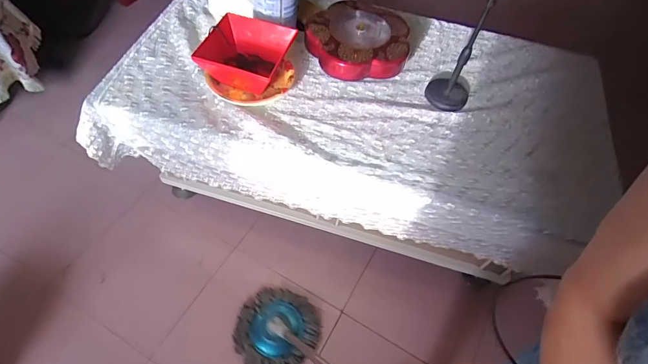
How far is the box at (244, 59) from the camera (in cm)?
98.8
